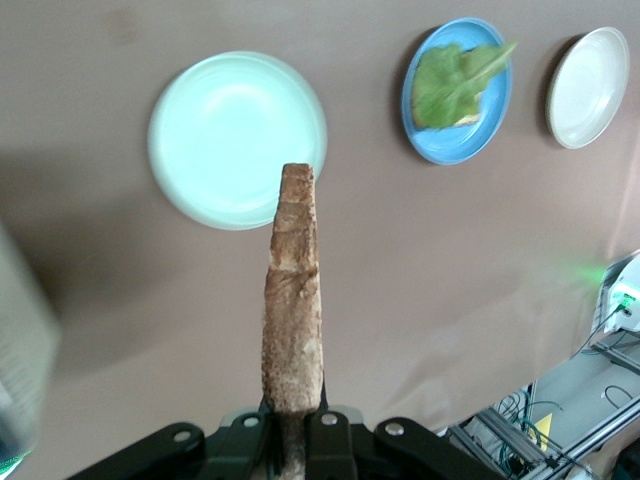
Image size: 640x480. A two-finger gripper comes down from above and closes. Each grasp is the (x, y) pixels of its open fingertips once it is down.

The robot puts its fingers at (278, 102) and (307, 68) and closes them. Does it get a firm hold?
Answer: Yes

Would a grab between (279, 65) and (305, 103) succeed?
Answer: No

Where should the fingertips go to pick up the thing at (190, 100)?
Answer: [[198, 225], [215, 193]]

